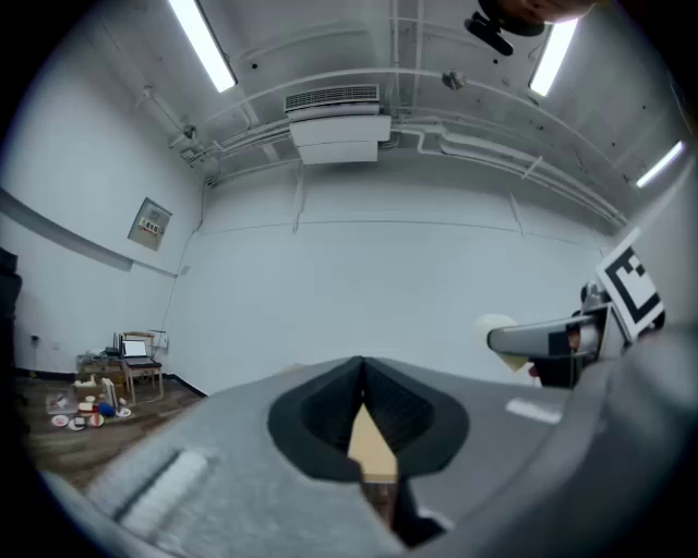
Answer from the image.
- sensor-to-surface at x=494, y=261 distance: 1.25 meters
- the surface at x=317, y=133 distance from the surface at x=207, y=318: 2.13 meters
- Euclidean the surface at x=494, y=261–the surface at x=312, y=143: 2.04 meters
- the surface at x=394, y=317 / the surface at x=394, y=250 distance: 0.57 meters
